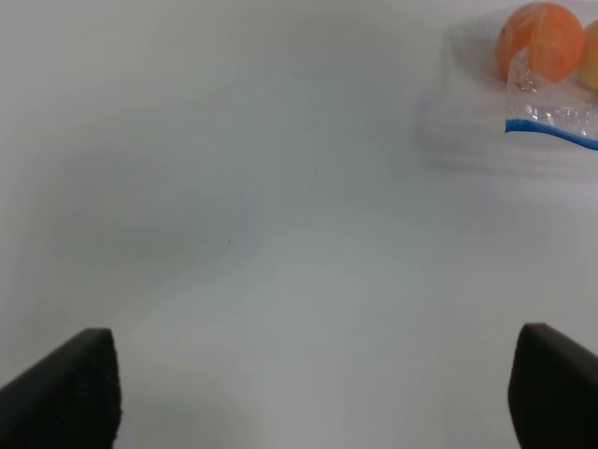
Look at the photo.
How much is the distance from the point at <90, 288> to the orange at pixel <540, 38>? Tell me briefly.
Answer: Around 0.369 m.
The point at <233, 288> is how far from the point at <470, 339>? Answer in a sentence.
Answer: My estimate is 0.168 m.
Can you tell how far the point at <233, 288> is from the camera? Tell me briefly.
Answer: 0.399 m from the camera.
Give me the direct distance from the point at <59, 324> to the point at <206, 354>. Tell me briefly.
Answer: About 0.101 m.
